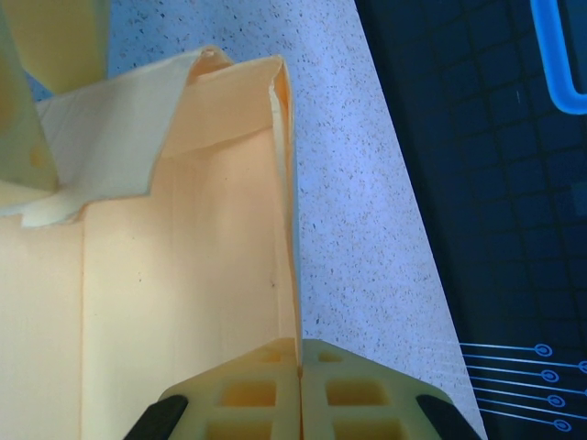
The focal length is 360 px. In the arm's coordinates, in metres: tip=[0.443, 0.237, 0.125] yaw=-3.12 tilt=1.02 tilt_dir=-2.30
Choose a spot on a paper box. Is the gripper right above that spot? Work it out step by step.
Paper box: at (184, 276)
Going straight down, the gripper lands at: (175, 340)
Offset right in the picture ~ 0.001 m
Offset up in the picture ~ 0.023 m
Picture right, in the arm's axes = (cos(yaw), sin(yaw)) = (cos(-3.12), sin(-3.12)) = (-1.000, -0.022)
Picture up, in the arm's axes = (-sin(yaw), cos(yaw)) = (0.022, -1.000)
Move = offset right * picture right + offset up * picture up = 0.001 * (-1.000, -0.022) + 0.023 * (0.022, -1.000) = (0.000, -0.023) m
Target = tip + move = (0.443, 0.237) + (0.000, -0.023) = (0.443, 0.214) m
Length of the move = sqrt(0.000**2 + (-0.023)**2) = 0.023 m
Lined up (within 0.02 m)? 0.023 >= 0.02, so no
